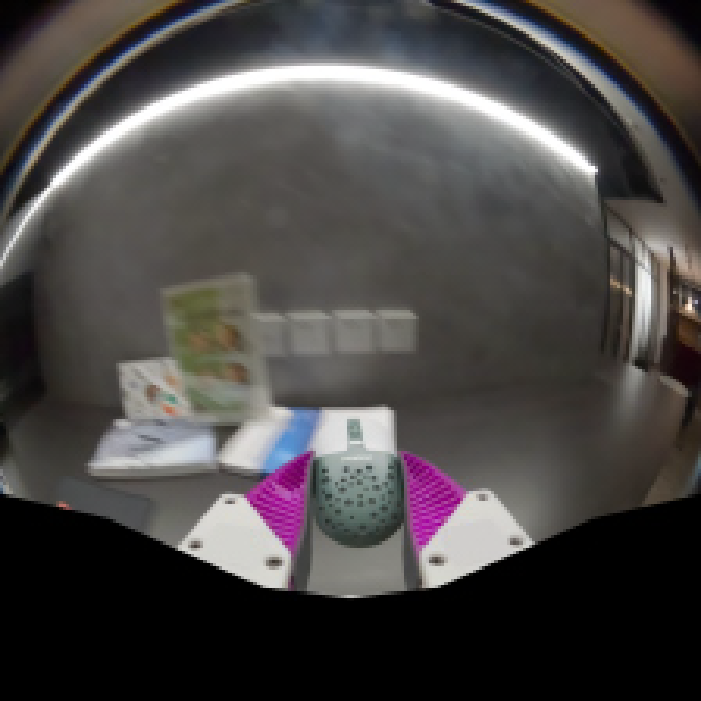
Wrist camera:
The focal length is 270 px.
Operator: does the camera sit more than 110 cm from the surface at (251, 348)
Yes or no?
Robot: no
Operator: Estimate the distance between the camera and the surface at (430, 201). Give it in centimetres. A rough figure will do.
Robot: 57 cm
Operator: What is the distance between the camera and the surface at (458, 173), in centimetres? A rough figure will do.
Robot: 56 cm
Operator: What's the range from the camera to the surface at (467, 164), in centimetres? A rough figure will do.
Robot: 55 cm
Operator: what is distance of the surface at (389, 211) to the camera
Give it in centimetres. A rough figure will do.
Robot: 57 cm
